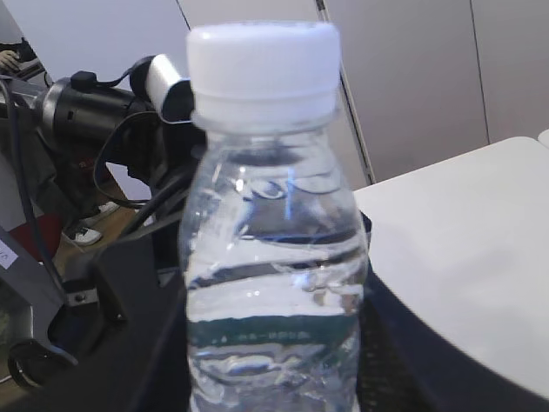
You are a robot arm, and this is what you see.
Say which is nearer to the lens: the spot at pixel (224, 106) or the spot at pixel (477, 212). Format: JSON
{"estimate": "spot at pixel (224, 106)"}
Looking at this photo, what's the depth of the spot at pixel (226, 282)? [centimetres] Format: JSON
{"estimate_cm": 8.4}
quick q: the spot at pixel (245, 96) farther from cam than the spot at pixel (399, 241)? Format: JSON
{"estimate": false}
